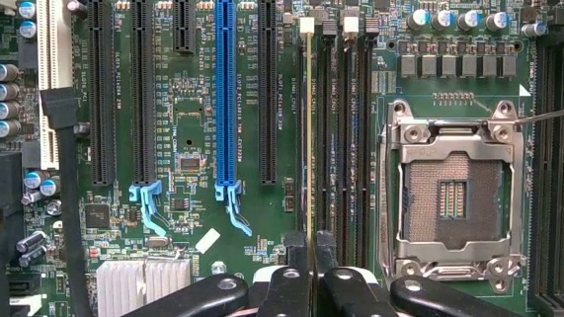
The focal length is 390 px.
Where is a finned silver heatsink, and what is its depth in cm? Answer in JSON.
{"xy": [128, 283], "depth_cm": 19.2}
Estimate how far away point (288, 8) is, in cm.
19.7
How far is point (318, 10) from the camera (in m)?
0.20
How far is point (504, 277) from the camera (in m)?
0.20
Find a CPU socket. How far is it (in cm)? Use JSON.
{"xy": [451, 173], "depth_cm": 20.1}
